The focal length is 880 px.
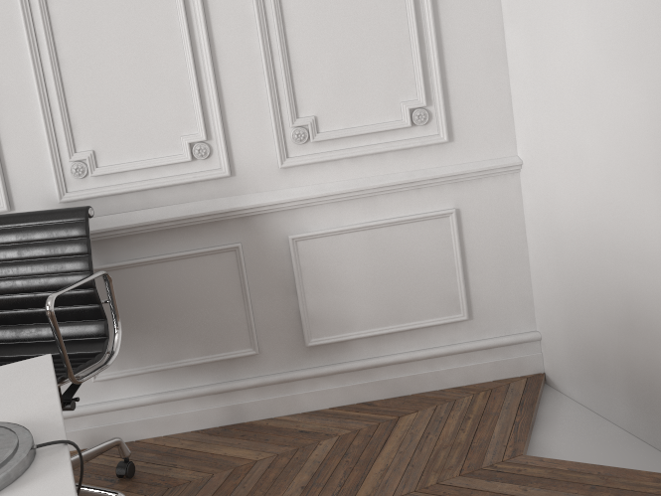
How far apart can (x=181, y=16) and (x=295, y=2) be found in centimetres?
38

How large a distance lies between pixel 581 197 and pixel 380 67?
0.78 m

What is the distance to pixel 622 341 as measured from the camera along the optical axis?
2767 mm

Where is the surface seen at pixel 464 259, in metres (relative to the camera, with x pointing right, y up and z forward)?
(0.47, -0.04, 3.14)

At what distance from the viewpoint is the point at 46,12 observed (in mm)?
2791

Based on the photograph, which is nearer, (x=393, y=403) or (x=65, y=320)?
(x=65, y=320)

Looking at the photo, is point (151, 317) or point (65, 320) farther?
point (151, 317)

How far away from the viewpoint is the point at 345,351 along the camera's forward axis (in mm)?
3188

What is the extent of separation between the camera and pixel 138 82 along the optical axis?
288 cm

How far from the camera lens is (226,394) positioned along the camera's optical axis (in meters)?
3.17

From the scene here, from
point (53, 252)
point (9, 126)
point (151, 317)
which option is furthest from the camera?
point (151, 317)

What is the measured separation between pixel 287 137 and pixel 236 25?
16.4 inches

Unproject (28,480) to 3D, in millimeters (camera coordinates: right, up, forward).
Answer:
(-467, -357, 1380)

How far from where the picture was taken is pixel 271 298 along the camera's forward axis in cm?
311

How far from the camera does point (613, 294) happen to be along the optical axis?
9.02 feet

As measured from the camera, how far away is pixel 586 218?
9.12 ft

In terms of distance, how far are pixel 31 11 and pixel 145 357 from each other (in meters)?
1.24

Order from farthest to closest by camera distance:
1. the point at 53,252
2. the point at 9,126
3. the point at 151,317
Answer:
the point at 151,317
the point at 9,126
the point at 53,252

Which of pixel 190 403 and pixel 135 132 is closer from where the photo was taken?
pixel 135 132

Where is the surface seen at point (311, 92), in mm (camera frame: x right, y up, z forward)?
(-64, 525, 2943)

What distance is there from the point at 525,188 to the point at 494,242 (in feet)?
0.72

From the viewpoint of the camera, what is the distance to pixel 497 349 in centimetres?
322

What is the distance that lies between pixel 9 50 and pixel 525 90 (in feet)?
5.63
